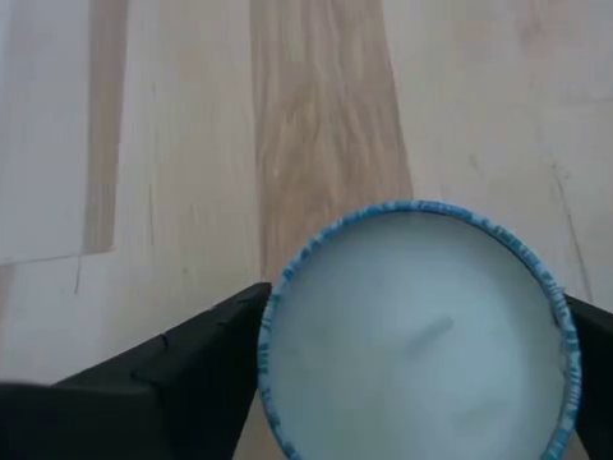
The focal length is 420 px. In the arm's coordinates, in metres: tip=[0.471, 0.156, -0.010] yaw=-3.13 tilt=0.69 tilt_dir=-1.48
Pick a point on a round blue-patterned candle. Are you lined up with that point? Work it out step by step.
Round blue-patterned candle: at (416, 345)
Going straight down, the gripper lands at: (404, 301)
Offset right in the image ≈ 0.001 m
Offset up in the image ≈ -0.013 m
Image right, in the arm's axes = (cos(yaw), sin(yaw)) = (cos(-3.13), sin(-3.13)) = (-1.000, -0.012)
Image up, in the arm's axes = (-sin(yaw), cos(yaw)) = (0.012, -1.000)
Move = offset right × image right + offset up × image up = 0.001 × (-1.000, -0.012) + (-0.013) × (0.012, -1.000) = (-0.001, 0.013) m
New position = tip + move = (0.471, 0.156) + (-0.001, 0.013) = (0.470, 0.169) m
Distance to move = √((-0.001)² + 0.013²) = 0.013 m
Lined up (within 0.02 m)? 0.013 < 0.02, so yes
